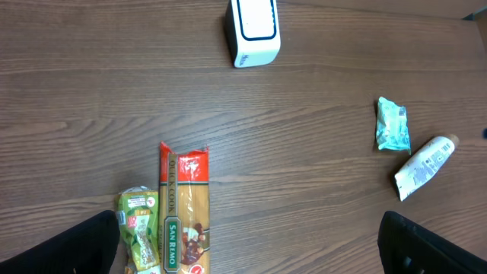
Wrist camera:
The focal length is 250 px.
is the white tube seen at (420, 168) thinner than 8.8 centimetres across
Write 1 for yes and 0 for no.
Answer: 1
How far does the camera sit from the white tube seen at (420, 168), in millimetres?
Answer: Estimated at 555 millimetres.
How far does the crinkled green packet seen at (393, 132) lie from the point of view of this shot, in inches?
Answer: 22.1 inches.
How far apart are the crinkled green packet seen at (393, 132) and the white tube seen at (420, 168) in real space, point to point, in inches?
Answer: Approximately 4.0 inches.
